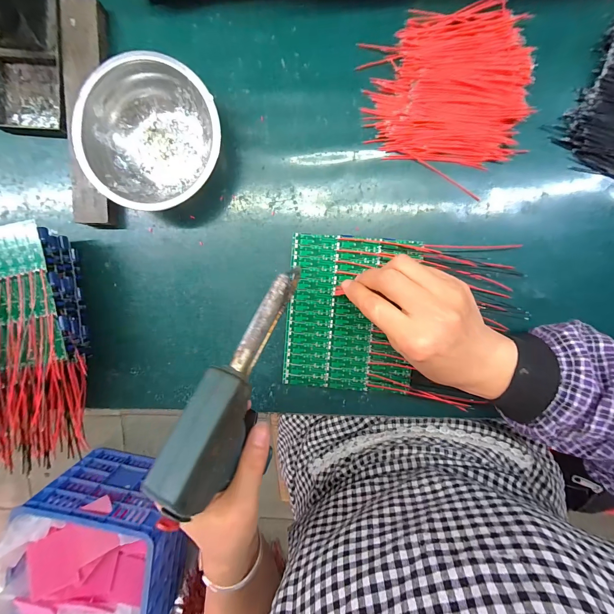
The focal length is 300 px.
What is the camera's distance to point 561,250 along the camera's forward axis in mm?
290

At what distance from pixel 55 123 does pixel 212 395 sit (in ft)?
1.04

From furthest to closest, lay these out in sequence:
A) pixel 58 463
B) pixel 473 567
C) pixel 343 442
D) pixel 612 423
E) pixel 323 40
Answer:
pixel 58 463, pixel 343 442, pixel 323 40, pixel 612 423, pixel 473 567

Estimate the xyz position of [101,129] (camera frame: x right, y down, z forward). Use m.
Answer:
(-0.191, -0.164, 0.277)

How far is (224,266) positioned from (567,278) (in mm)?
341

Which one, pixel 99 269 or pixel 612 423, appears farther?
pixel 99 269

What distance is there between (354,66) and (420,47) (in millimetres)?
59

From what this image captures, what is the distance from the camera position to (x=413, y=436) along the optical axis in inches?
14.01

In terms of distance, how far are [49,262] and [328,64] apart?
31.6cm

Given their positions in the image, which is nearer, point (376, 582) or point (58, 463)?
point (376, 582)

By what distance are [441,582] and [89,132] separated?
442mm

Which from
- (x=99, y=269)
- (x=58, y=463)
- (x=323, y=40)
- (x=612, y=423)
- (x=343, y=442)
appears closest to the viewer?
(x=612, y=423)

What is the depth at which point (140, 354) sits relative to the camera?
32.7 centimetres

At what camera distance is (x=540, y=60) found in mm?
271

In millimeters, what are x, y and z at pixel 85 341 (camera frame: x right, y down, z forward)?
(-234, 36, 316)

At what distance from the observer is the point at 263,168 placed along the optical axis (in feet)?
0.98

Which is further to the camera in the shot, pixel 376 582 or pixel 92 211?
pixel 92 211

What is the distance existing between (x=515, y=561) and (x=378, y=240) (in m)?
0.25

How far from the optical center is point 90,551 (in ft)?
2.64

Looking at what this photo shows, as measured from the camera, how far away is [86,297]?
31.9 centimetres

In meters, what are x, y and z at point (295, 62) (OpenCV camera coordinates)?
(-0.011, -0.234, 0.287)

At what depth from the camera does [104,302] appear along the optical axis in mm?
322

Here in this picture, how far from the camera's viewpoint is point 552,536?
199mm
